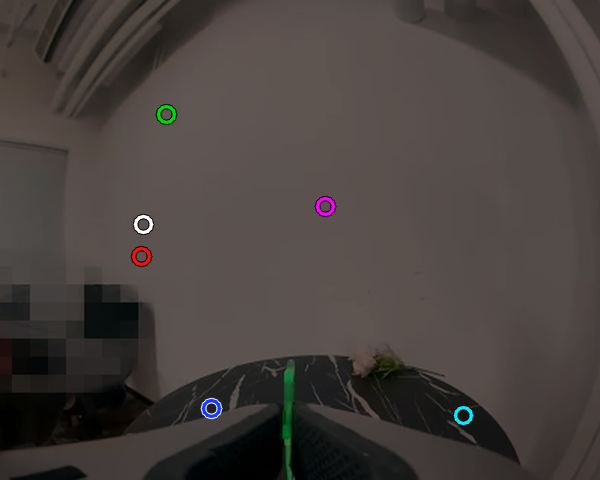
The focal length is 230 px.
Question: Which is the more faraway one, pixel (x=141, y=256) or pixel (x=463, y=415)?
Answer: Pixel (x=141, y=256).

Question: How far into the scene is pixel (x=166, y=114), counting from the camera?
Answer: 135.1 cm.

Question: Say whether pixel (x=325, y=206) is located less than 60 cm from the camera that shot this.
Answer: No.

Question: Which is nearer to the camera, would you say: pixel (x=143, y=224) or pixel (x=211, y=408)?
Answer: Pixel (x=211, y=408).

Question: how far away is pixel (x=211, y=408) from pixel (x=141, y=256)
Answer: 125.7 cm.

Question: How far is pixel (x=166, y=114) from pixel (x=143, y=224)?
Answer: 74.8 cm.

